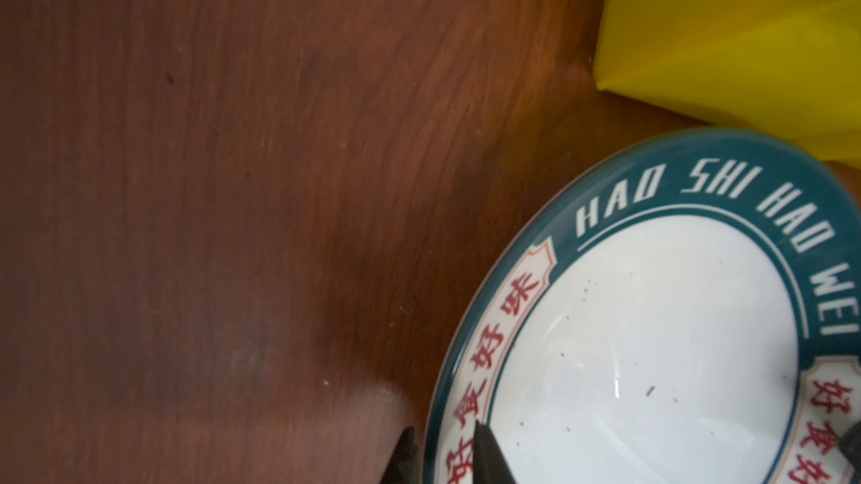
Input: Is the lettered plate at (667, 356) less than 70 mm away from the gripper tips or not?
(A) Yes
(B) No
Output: B
